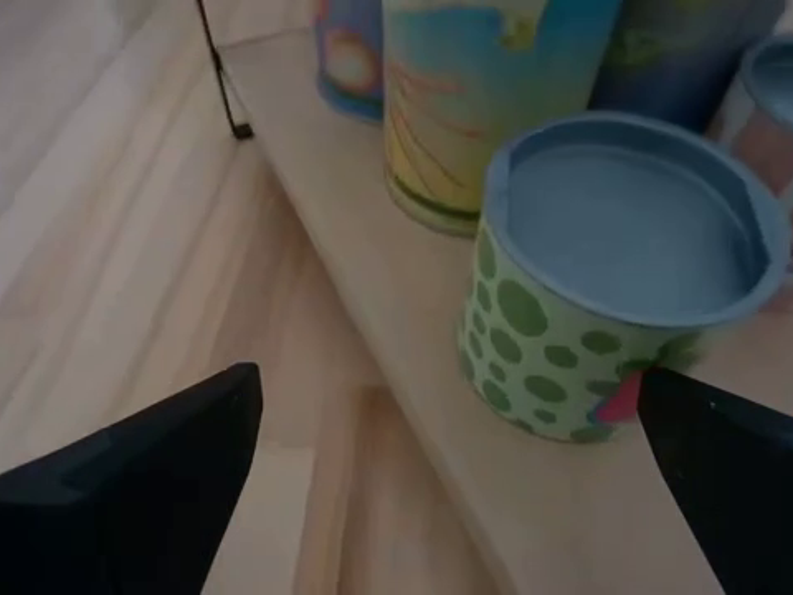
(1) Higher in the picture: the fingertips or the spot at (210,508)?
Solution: the fingertips
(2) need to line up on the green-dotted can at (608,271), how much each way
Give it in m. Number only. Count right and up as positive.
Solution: (+0.030, +0.024)
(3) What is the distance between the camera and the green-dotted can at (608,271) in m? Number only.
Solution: 0.110
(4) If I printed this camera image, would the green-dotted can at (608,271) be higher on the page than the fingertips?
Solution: yes
